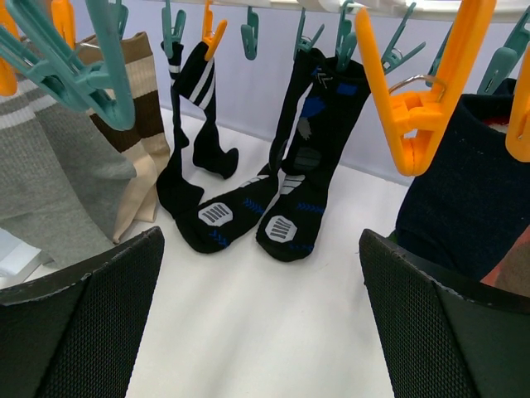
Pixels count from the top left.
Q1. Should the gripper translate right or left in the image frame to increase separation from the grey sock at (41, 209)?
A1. Right.

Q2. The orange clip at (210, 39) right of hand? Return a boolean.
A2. False

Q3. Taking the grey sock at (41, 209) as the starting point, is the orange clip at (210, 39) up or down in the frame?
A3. Up.

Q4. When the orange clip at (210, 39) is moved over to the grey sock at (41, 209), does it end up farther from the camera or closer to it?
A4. Closer.

